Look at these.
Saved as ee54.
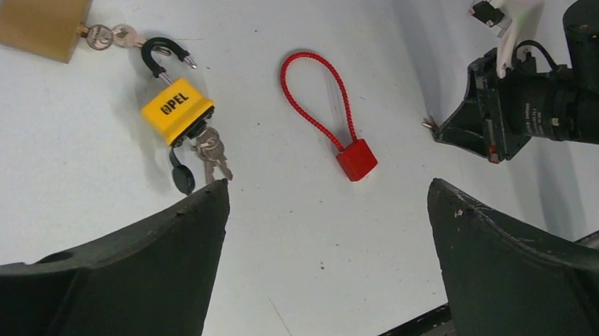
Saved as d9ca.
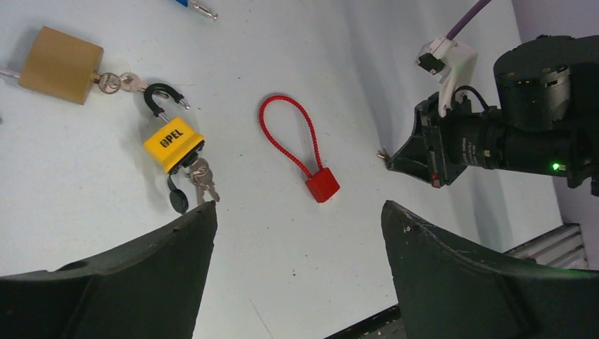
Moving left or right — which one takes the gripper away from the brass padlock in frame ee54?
right

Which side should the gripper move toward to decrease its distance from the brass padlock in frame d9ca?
left

